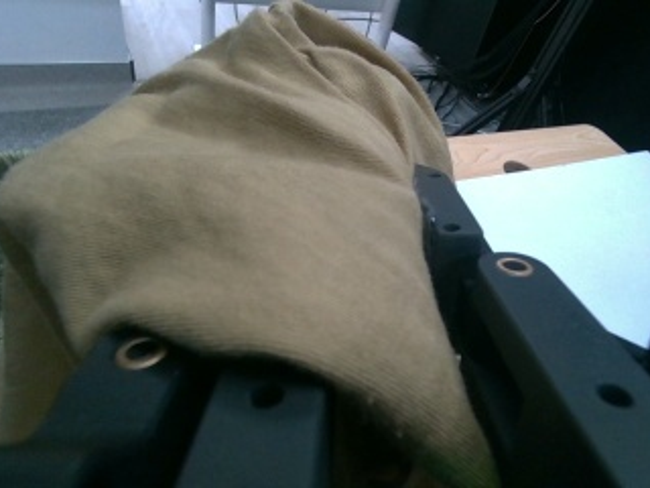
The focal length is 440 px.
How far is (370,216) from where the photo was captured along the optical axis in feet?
0.26

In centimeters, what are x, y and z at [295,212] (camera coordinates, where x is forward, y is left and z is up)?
(7.6, 0.5, 0.5)

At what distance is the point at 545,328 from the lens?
63 mm

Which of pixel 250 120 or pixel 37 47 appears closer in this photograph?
pixel 250 120

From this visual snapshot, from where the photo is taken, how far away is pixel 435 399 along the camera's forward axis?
0.212 feet

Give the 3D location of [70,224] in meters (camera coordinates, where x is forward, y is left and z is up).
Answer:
(0.077, 0.043, 0.003)

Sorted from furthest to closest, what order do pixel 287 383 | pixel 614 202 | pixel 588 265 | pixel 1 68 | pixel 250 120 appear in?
1. pixel 1 68
2. pixel 614 202
3. pixel 588 265
4. pixel 250 120
5. pixel 287 383

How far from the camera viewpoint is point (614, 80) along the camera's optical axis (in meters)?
1.33

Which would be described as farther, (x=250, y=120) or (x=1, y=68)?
(x=1, y=68)

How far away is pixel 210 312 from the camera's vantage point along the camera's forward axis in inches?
2.55

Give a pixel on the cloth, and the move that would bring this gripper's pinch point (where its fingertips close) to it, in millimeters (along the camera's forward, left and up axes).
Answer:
[226, 234], offset (-35, 27, -3)

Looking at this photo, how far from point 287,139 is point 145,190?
29mm

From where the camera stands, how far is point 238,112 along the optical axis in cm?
9.2

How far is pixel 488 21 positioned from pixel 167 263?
193.2cm

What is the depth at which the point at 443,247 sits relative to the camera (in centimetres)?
8.7

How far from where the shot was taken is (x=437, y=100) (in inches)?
75.68

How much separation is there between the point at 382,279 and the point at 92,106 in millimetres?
1784
